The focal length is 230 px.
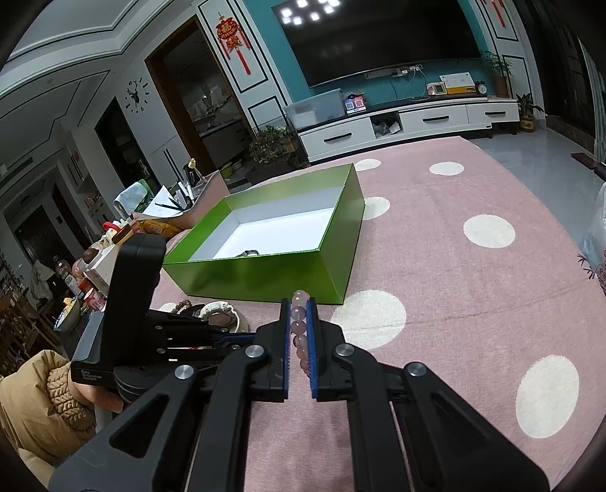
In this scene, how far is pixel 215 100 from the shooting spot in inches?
136.47

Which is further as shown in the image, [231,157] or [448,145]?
[231,157]

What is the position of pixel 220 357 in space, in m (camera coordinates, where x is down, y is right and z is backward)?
(0.083, -0.059, -0.153)

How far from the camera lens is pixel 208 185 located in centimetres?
61.4

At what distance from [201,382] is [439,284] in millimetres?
217

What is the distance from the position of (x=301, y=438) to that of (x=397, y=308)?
0.144m

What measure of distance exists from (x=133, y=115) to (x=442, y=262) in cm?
355.8

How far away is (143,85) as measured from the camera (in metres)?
1.871

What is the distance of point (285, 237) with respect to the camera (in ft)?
1.246

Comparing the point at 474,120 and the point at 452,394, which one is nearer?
the point at 452,394

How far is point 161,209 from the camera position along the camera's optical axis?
0.535 metres

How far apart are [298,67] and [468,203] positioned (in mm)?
2076

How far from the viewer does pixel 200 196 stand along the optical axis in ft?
1.944

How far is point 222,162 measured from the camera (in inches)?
126.49

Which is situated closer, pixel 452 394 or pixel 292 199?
pixel 452 394

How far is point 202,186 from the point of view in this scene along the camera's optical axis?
0.644 metres

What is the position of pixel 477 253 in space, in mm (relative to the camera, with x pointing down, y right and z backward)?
(8, 194, -201)

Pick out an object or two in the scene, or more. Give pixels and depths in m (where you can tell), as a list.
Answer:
- pink bead bracelet [299, 322]
- tan sleeve [45, 397]
- box [264, 273]: 0.235 m
